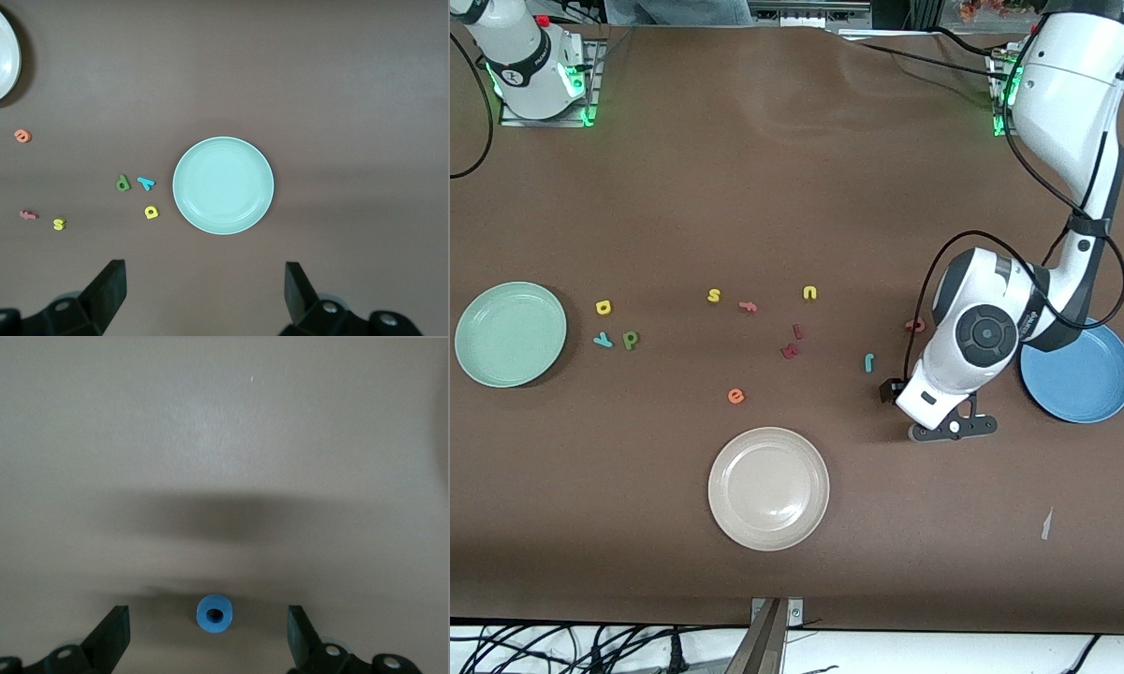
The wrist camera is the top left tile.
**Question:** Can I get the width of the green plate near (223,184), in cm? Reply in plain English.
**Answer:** The width across the green plate near (223,184) works out to 19.8 cm.

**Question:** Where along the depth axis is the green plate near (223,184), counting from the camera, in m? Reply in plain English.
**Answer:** From where the picture was taken, the green plate near (223,184) is about 0.552 m away.

